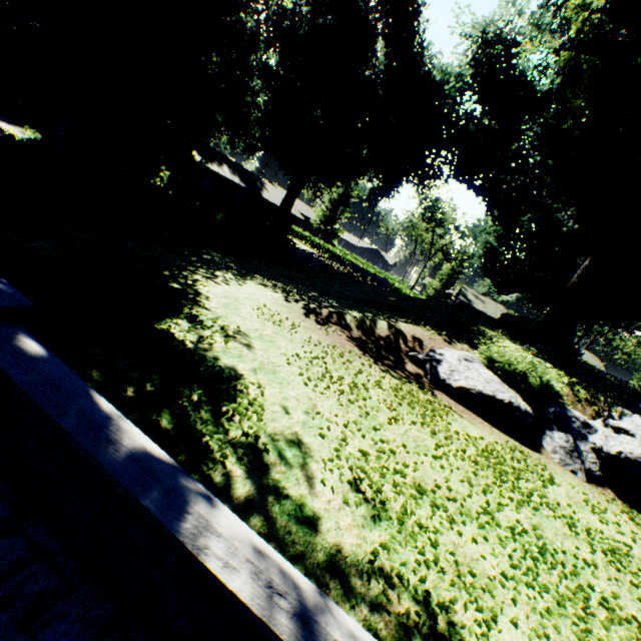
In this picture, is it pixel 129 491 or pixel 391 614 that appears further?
pixel 391 614

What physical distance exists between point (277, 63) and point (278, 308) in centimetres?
3357

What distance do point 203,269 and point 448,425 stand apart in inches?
365

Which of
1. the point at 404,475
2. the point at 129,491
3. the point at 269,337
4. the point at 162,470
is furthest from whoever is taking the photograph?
the point at 269,337

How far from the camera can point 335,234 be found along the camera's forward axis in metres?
70.2

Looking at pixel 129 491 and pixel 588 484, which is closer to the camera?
pixel 129 491

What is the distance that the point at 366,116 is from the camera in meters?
33.8

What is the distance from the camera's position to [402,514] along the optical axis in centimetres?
426

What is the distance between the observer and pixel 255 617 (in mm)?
1684

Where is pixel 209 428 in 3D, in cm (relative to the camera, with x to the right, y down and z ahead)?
(-131, 127, 379)

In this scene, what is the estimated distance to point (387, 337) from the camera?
12594 mm

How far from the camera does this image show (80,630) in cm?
187

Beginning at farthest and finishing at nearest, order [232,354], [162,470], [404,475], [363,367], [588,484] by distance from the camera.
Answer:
[588,484], [363,367], [232,354], [404,475], [162,470]

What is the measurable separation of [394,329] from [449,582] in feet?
32.9

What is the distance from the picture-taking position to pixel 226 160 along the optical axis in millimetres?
40781

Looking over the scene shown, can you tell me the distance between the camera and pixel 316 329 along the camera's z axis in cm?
1012

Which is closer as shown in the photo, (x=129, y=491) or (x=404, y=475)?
(x=129, y=491)

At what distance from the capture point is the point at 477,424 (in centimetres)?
952

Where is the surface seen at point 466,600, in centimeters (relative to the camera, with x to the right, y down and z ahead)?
(155, 298, 341)

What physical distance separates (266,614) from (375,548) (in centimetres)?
221

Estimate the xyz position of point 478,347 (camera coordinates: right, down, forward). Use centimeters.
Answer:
(684, 115, 1390)

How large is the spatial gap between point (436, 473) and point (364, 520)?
248 cm

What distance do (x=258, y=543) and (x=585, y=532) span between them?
8022 millimetres
